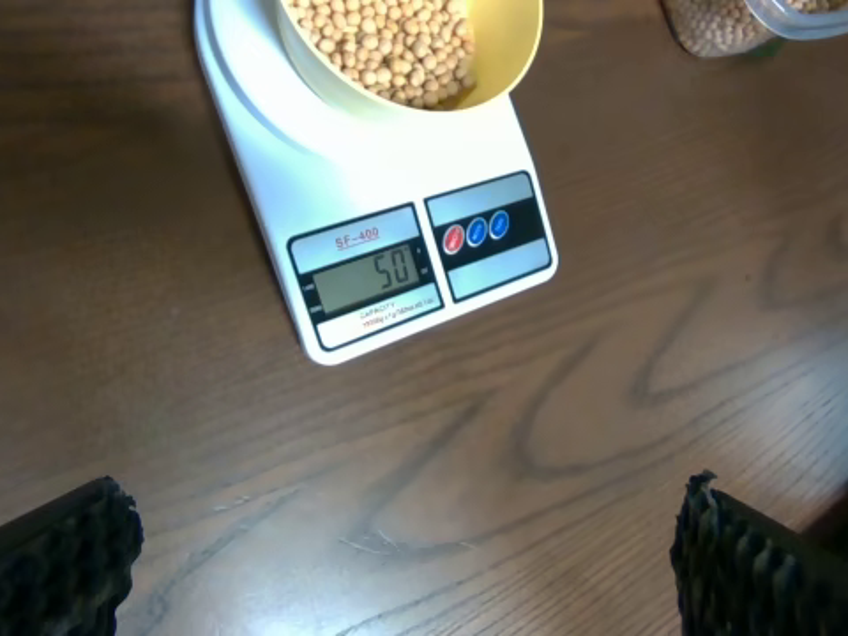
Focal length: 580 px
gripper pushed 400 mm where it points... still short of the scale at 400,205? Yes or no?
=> No
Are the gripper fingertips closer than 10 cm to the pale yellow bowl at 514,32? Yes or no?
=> No
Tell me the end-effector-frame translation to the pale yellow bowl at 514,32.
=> 47 mm right, 74 mm up and 217 mm forward
